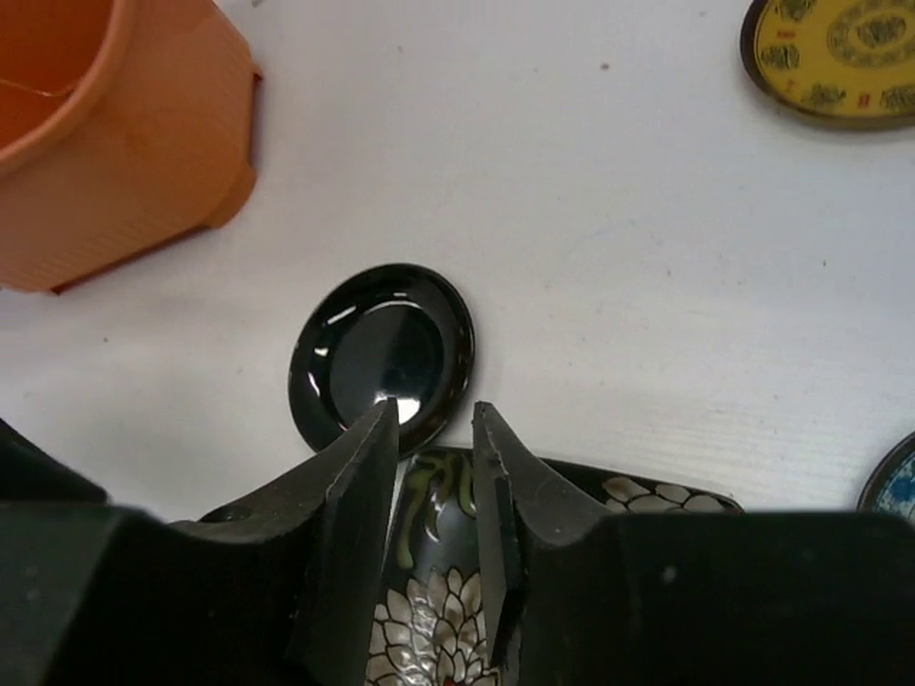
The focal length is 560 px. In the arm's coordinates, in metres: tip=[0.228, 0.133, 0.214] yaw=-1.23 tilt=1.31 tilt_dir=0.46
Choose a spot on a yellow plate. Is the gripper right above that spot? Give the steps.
Yellow plate: at (834, 60)
Where the gripper would land: (595, 505)
Error right in the picture ≈ 0.172 m
Error up in the picture ≈ 0.253 m
Picture right, in the arm's axes = (cos(yaw), sin(yaw)) = (cos(-1.23), sin(-1.23)) = (0.334, -0.942)
Picture up, in the arm's axes = (-sin(yaw), cos(yaw)) = (0.942, 0.334)
Move = error right × picture right + error up × picture up = 0.172 × (0.334, -0.942) + 0.253 × (0.942, 0.334) = (0.296, -0.078) m
New position = tip + move = (0.228, 0.133) + (0.296, -0.078) = (0.524, 0.055) m
Distance to move = √(0.296² + (-0.078)²) = 0.306 m
Lined up (within 0.02 m)? 0.306 ≥ 0.02, so no
